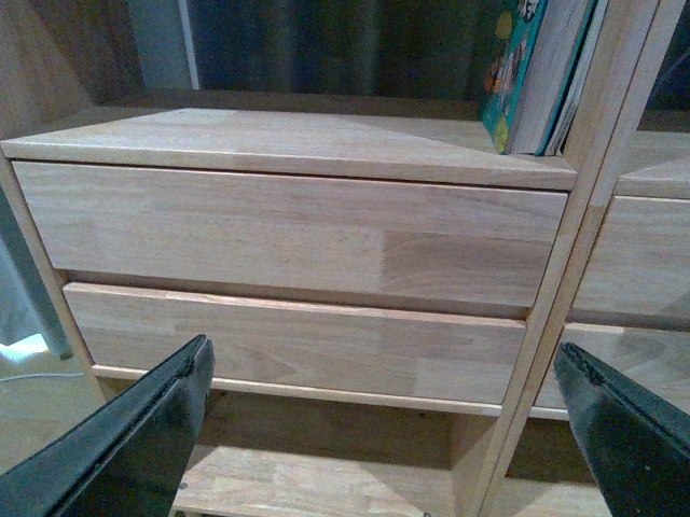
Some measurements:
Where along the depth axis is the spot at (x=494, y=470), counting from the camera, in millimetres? 632 millimetres
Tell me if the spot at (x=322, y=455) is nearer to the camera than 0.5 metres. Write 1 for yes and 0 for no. 0
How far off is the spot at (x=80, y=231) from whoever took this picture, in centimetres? 47 centimetres
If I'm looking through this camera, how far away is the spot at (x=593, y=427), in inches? 3 inches
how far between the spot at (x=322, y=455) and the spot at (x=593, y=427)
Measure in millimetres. 869 millimetres
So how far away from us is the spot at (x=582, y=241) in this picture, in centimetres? 41 centimetres
